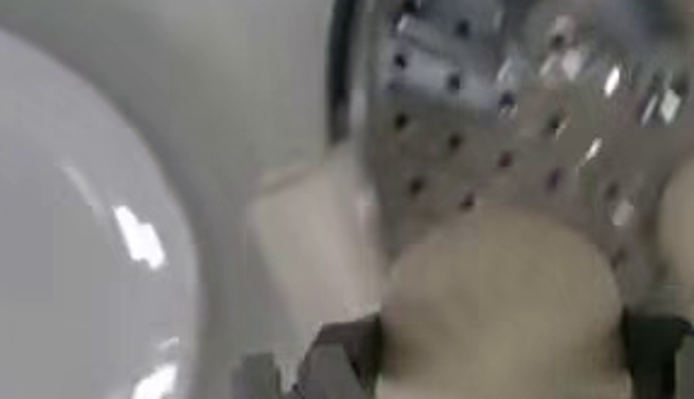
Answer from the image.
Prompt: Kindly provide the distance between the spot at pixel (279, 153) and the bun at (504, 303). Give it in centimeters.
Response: Just about 26.4 cm.

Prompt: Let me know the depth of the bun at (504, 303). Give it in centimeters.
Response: It's 23.7 cm away.

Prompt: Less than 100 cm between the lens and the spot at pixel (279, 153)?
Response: yes

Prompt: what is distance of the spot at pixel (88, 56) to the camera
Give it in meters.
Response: Looks like 0.455 m.

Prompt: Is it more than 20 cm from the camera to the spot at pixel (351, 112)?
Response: yes

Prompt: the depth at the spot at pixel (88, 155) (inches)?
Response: Somewhere near 17.6 in.

